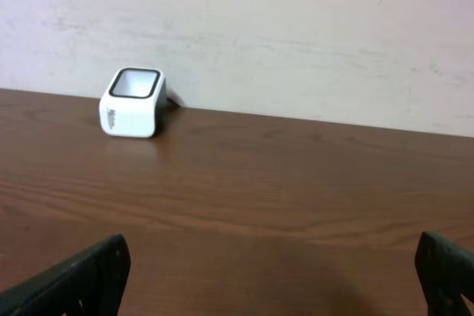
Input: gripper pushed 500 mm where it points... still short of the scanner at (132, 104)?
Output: No
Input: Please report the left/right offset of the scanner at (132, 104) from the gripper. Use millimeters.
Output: left: 216
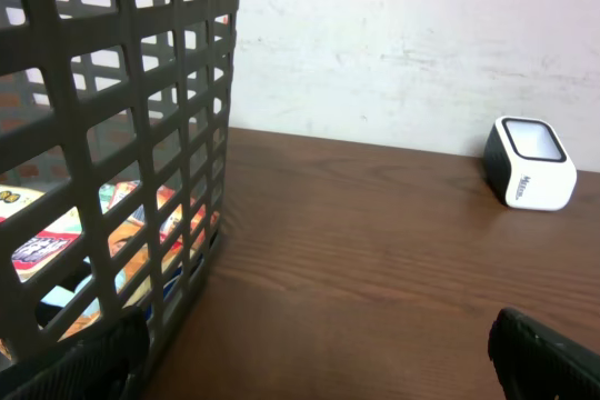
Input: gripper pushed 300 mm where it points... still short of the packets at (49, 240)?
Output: No
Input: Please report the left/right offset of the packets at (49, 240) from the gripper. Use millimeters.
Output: left: 185
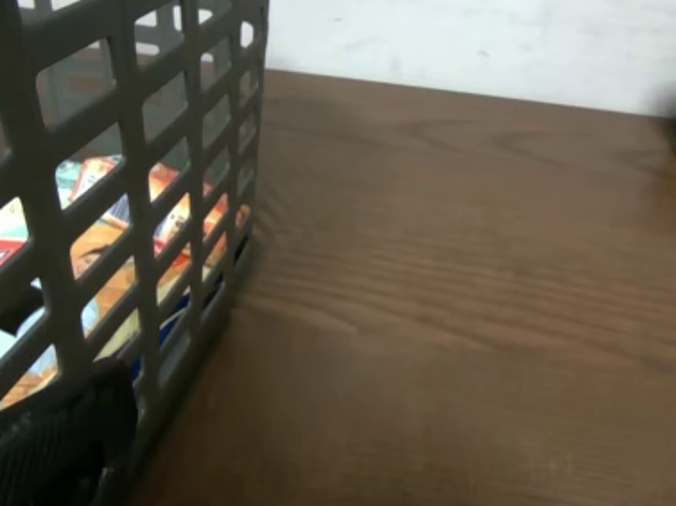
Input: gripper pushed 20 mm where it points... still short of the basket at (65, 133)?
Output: Yes
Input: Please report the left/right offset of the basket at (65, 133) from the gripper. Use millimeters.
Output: left: 73
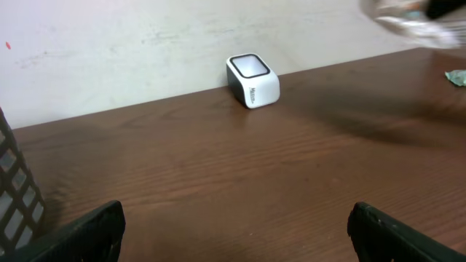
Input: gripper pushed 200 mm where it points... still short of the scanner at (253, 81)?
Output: Yes
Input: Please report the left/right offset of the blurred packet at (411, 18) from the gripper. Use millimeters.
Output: right: 183
